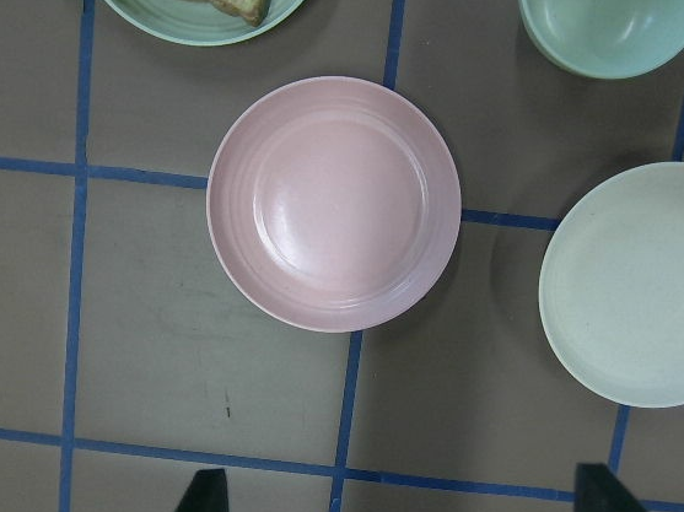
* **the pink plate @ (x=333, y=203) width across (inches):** 8.0
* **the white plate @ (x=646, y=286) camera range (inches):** 18.8
